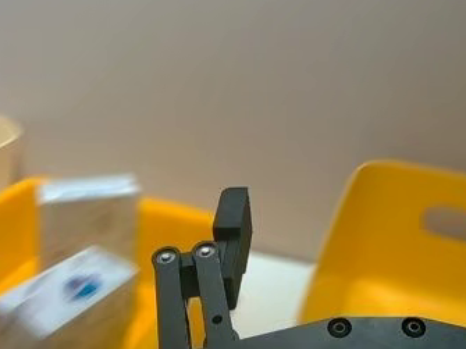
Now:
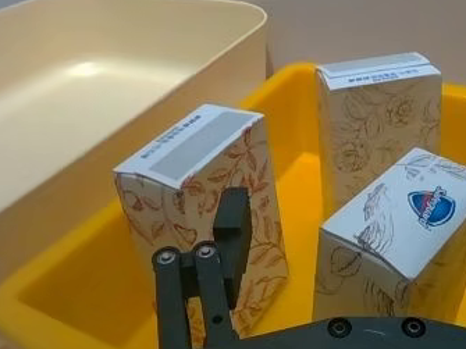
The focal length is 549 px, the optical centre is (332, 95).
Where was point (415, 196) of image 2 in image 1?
[72, 280]
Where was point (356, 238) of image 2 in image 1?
[13, 310]
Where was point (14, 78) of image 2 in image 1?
out of view
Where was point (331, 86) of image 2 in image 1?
[48, 198]
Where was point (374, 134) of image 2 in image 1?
[80, 239]
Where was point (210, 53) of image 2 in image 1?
out of view
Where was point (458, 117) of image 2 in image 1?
[164, 227]
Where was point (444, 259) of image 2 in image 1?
[83, 326]
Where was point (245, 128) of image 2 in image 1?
out of view
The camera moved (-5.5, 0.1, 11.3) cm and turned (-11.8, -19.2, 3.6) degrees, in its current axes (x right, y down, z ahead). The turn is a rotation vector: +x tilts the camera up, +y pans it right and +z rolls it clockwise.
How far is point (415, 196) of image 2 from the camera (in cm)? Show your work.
Same point in image 1: (72, 280)
Lens distortion: small
Corrected for the turn = (72, 280) rotated by (11.8, 19.2, -3.6) degrees = (287, 158)
Disparity in x = 287 − 415 = -128 px
Pixels from centre = 287 − 332 = -45 px
Depth = (focal length × move right − pixels from centre × move ahead) / disparity = (549 × (-5.5) − (-45) × 11.3) / (-128) = (-3019.5 − (-508.5)) / (-128) = -2511 / (-128) = 19.6 cm
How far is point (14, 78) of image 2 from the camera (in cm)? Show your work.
Same point in image 1: out of view, so can't triangulate
Depth ≈ 49.4 cm
